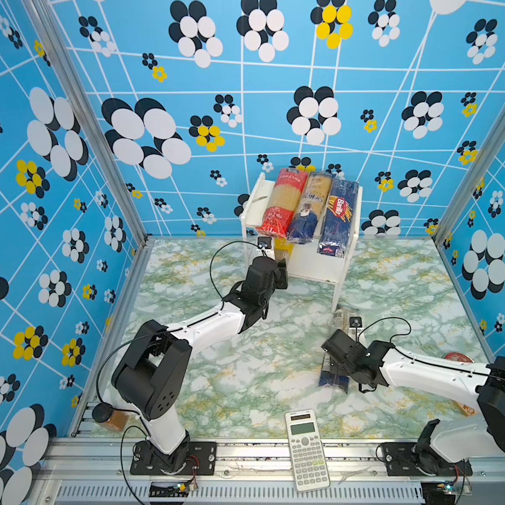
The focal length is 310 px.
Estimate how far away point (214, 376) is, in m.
0.89
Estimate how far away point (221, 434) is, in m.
0.79
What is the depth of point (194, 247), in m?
1.20
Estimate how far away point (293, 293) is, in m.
1.07
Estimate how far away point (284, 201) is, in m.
0.80
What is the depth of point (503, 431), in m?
0.44
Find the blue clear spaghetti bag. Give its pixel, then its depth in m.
(304, 226), 0.736 m
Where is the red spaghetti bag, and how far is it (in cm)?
(277, 219), 74.3 cm
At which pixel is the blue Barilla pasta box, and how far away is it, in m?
(336, 231), 0.719 m
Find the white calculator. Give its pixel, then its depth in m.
(307, 456), 0.743 m
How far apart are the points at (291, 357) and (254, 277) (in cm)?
35.8
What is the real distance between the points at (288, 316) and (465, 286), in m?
0.65
